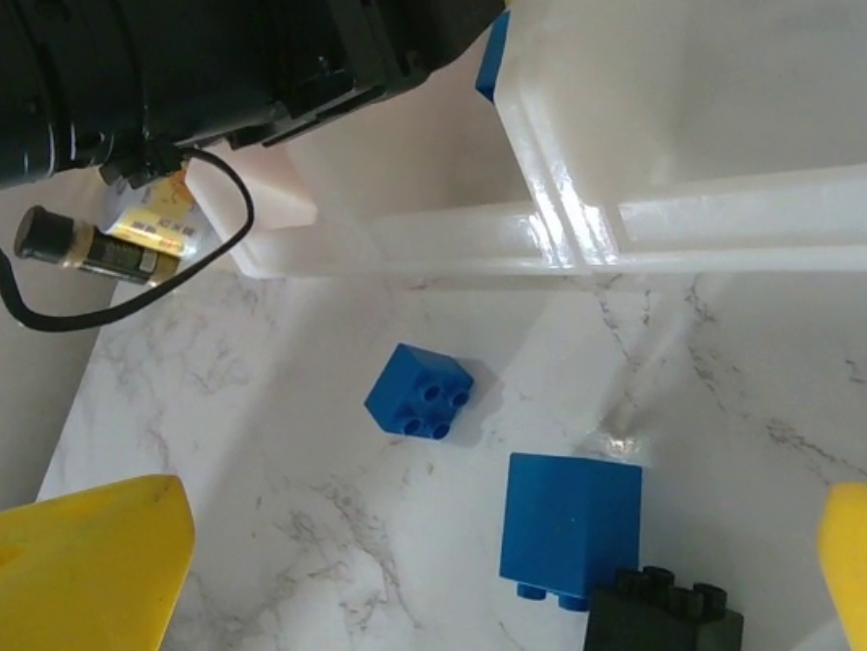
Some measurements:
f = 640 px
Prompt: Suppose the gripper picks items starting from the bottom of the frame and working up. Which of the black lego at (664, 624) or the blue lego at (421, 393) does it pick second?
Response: The blue lego

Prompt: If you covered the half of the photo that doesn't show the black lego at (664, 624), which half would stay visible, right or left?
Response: Right

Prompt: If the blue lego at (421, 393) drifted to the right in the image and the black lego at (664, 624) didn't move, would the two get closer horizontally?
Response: Yes

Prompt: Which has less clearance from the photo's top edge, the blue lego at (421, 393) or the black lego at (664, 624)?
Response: The blue lego

